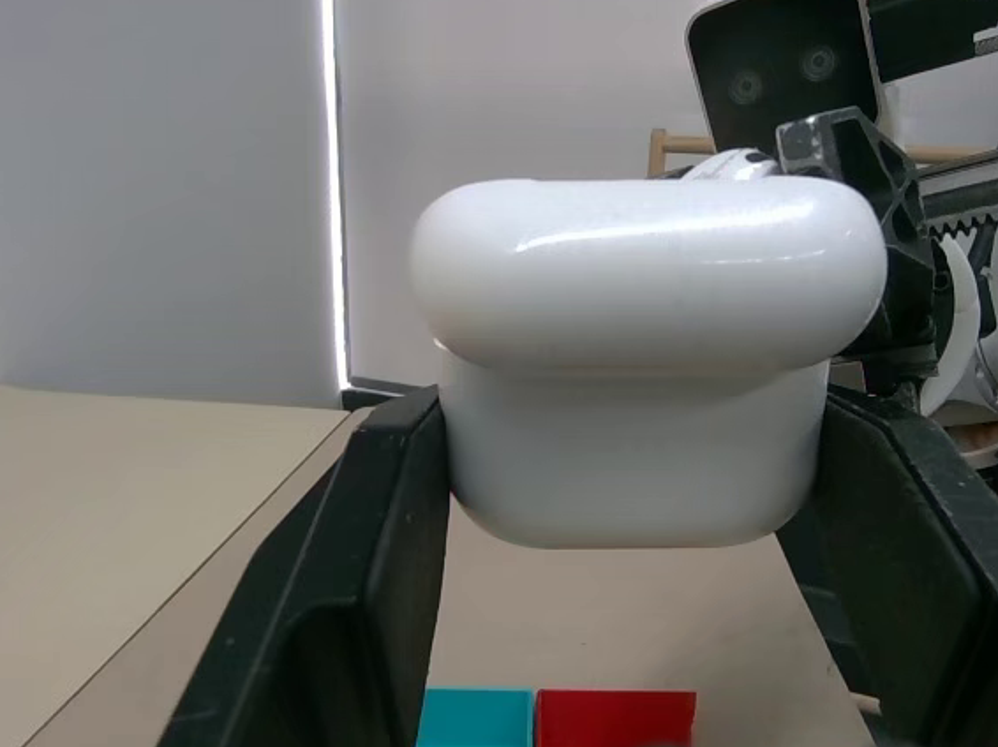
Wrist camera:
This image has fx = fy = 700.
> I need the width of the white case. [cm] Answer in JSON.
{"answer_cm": 4.6}
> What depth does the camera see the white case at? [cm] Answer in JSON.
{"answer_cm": 7.8}
